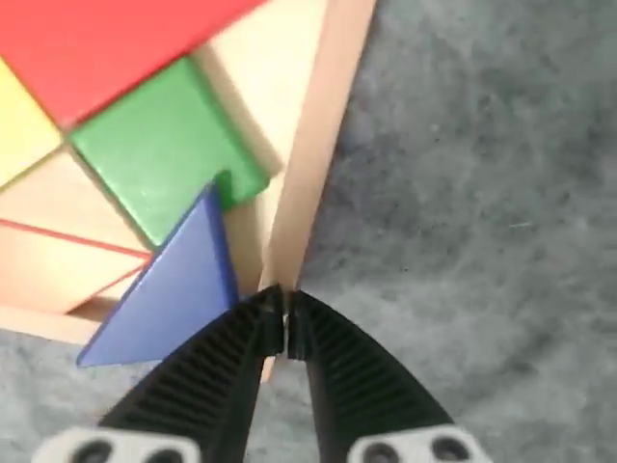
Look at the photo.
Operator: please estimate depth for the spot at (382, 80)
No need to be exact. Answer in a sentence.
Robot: The spot at (382, 80) is at a depth of 4 inches.
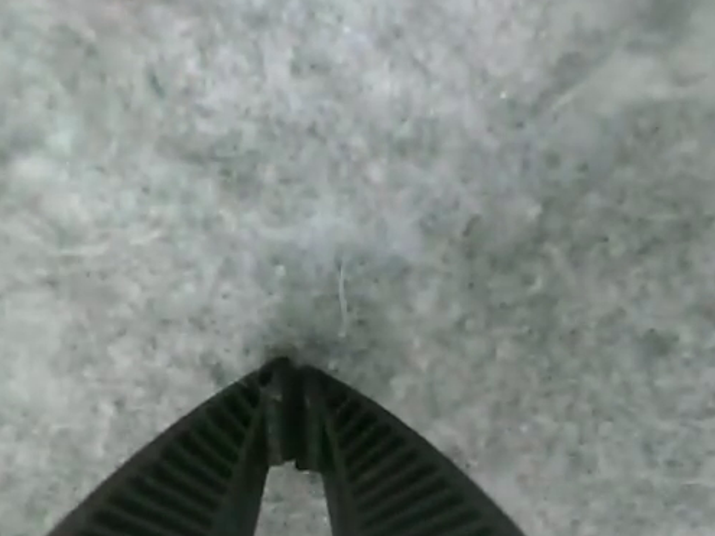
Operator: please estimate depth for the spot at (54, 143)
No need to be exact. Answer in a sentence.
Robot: The spot at (54, 143) is at a depth of 4 inches.
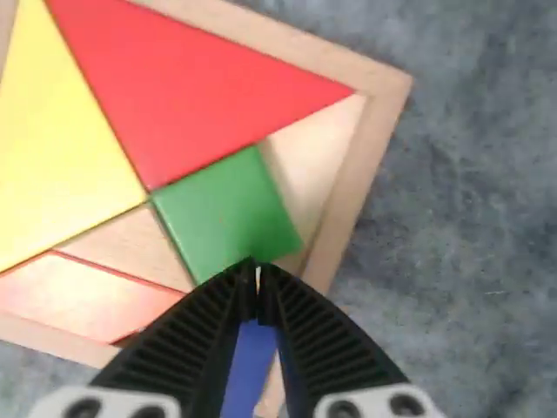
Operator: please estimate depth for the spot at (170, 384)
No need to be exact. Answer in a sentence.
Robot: The spot at (170, 384) is at a depth of 3 inches.
